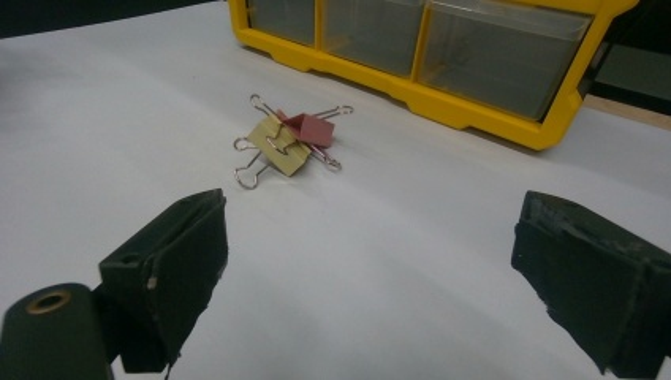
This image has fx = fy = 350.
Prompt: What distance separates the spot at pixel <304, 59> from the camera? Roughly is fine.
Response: about 0.39 m

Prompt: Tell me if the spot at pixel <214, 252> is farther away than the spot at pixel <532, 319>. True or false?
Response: false

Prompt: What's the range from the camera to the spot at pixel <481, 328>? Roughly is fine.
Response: about 0.17 m

